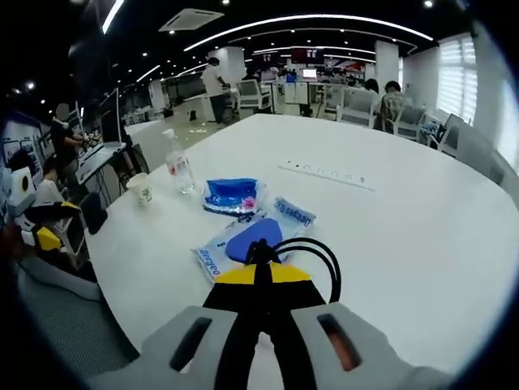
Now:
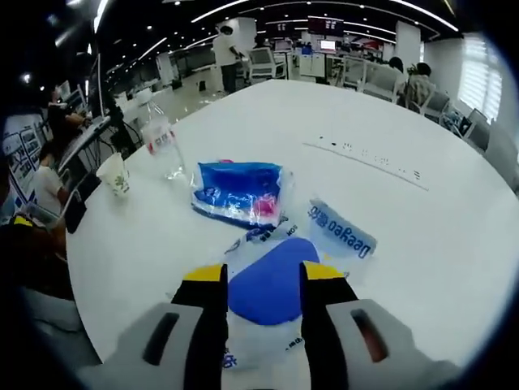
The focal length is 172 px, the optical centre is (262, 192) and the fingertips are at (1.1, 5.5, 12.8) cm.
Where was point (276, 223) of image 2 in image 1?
[255, 211]
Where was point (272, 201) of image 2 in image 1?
[252, 200]
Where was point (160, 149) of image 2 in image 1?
[179, 171]
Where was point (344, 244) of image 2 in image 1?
[295, 219]
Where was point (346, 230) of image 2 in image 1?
[295, 211]
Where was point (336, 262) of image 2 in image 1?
[290, 229]
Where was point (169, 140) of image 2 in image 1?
[185, 166]
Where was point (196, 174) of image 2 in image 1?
[205, 187]
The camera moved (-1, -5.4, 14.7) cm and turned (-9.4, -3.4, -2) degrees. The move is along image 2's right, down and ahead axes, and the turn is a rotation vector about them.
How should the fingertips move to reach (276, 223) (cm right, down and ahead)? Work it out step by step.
Match in image 1: (255, 211)
Lens distortion: small
Corrected for the turn = (255, 211) rotated by (9.4, 3.4, 2) degrees = (265, 183)
Disparity in y = 183 - 223 = -40 px
Pixels from centre = 183 - 192 = -9 px
Depth = (focal length · move down - pixels from centre · move ahead) / disparity = (172 · (-5.4) - (-9) · 14.7) / (-40) = (-928.8 - (-132.3)) / (-40) = -796.5 / (-40) = 19.9 cm
Right of the camera = (x - centre x) · depth / focal length = (276 - 262) · 19.9 / 172 = 1.6 cm
Down from the camera = (y - centre y) · depth / focal length = (223 - 192) · 19.9 / 172 = 3.6 cm
Offset = (right, down, depth) - fingertips = (1.6, 3.6, 19.9) - (1.1, 5.5, 12.8) = (0.5, -1.9, 7.1) cm
Between the fingers? no
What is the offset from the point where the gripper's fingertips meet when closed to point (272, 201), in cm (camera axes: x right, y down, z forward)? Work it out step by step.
Match in image 1: (252, 200)
Lens distortion: small
Corrected for the turn = (252, 200) rotated by (9.4, 3.4, 2) degrees = (262, 172)
Disparity in y = 172 - 201 = -29 px
Pixels from centre = 172 - 192 = -20 px
Depth = (focal length · move down - pixels from centre · move ahead) / disparity = (172 · (-5.4) - (-20) · 14.7) / (-29) = (-928.8 - (-294)) / (-29) = -634.8 / (-29) = 21.9 cm
Right of the camera = (x - centre x) · depth / focal length = (272 - 262) · 21.9 / 172 = 1.3 cm
Down from the camera = (y - centre y) · depth / focal length = (201 - 192) · 21.9 / 172 = 1.1 cm
Offset = (right, down, depth) - fingertips = (1.3, 1.1, 21.9) - (1.1, 5.5, 12.8) = (0.2, -4.4, 9.1) cm
Between the fingers? no
